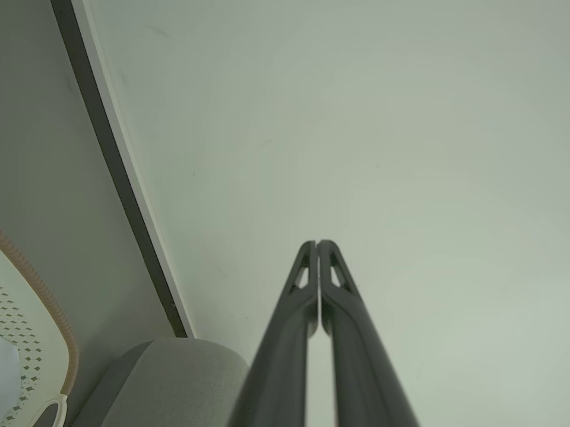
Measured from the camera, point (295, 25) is 529 millimeters away.
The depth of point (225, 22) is 542 millimeters.
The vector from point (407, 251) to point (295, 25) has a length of 565 millimeters.
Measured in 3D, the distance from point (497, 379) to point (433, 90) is 1044 millimeters.
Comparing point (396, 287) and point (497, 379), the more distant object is point (497, 379).
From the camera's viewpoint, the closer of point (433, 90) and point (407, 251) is point (433, 90).
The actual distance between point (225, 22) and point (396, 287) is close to 743 millimeters.
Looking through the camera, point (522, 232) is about 652 millimeters away.
